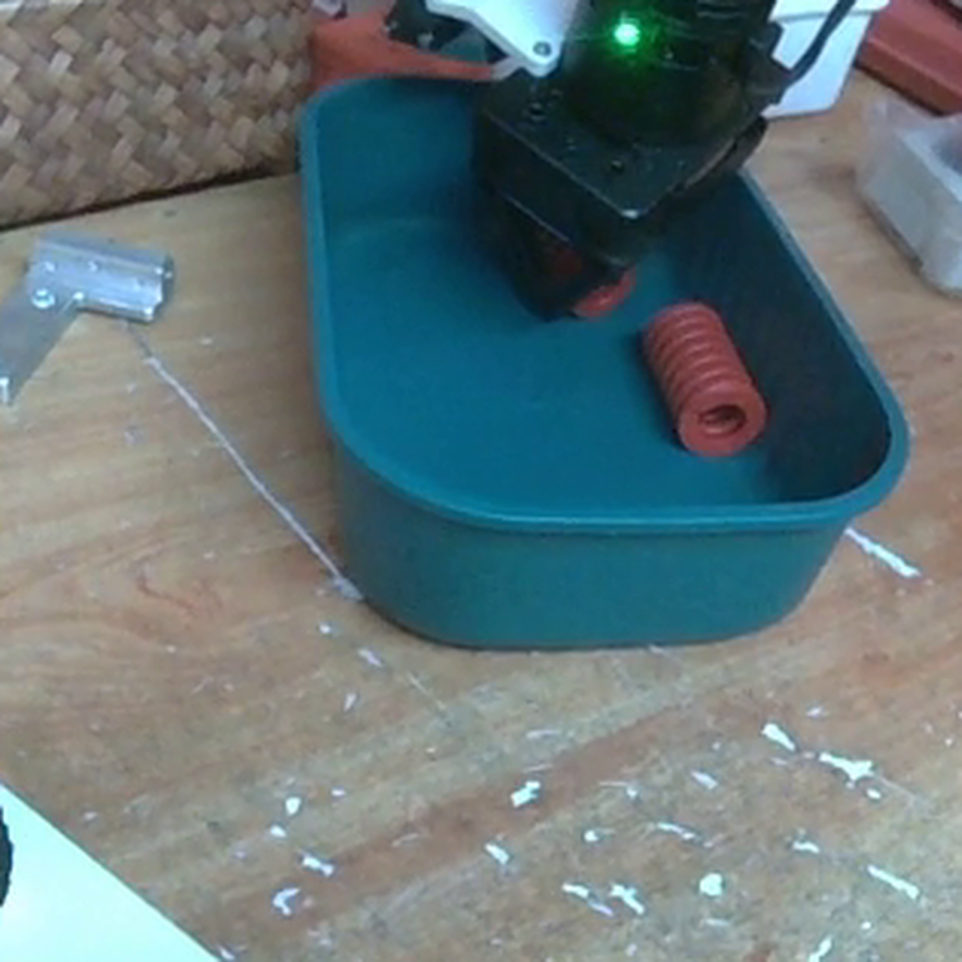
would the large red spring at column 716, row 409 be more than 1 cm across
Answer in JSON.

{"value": true}

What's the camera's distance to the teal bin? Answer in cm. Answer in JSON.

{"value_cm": 38.9}

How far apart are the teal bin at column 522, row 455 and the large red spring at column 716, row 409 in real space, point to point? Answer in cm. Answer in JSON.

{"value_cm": 7.2}

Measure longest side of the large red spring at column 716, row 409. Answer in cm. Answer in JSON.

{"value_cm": 5.6}

